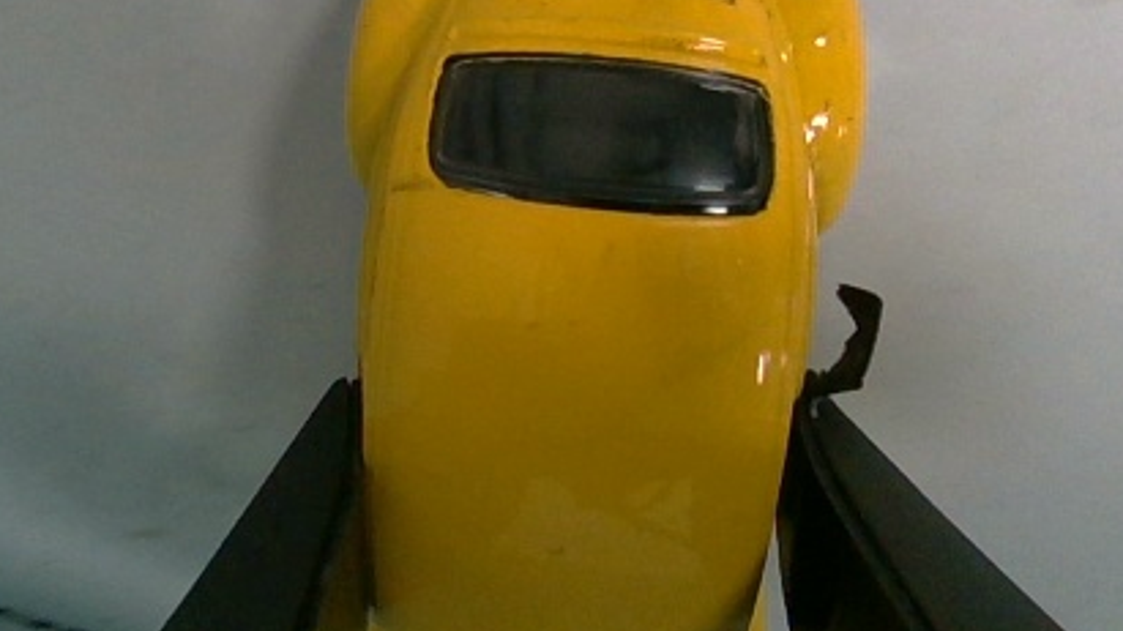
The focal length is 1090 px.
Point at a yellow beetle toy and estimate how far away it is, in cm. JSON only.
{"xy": [594, 312], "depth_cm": 7.8}
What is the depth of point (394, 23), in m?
0.091
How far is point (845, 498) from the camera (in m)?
0.080
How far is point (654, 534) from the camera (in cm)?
8.1
